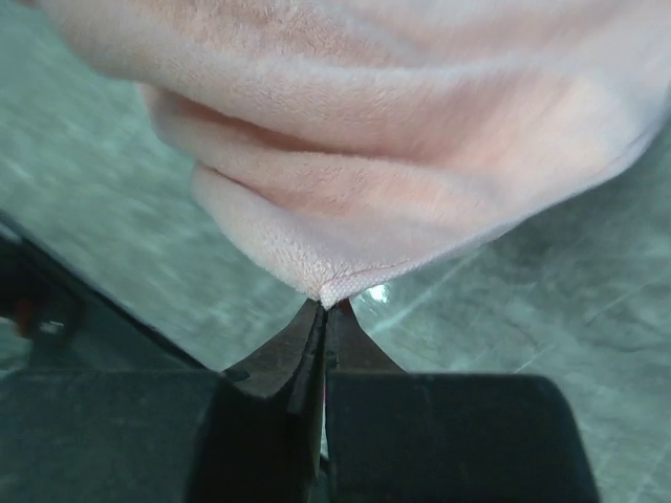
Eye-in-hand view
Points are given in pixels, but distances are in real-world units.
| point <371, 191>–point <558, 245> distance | 15.4 centimetres. |
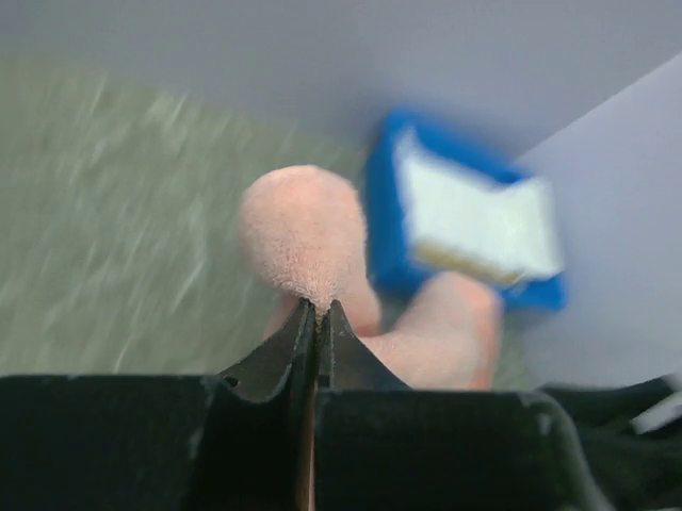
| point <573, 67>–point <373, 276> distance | 47.5 centimetres. |
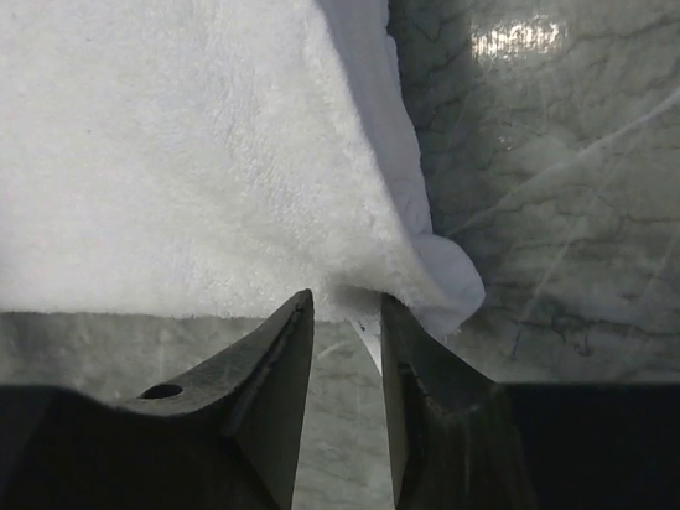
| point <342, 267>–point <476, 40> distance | 7.6 centimetres. |
